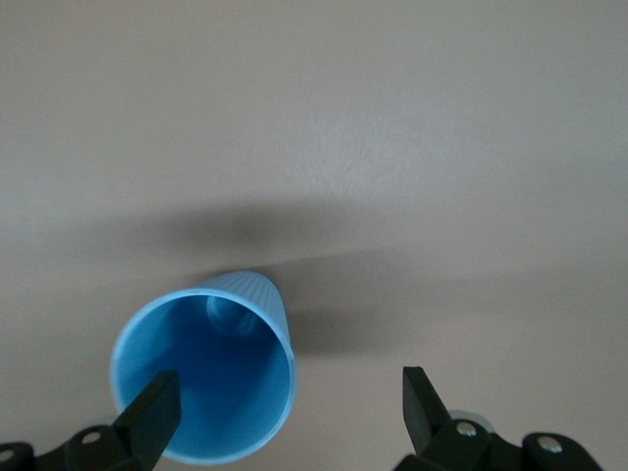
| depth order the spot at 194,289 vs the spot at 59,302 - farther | the spot at 59,302 |
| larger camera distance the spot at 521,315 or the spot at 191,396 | the spot at 521,315 |
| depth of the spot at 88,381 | 279 mm |
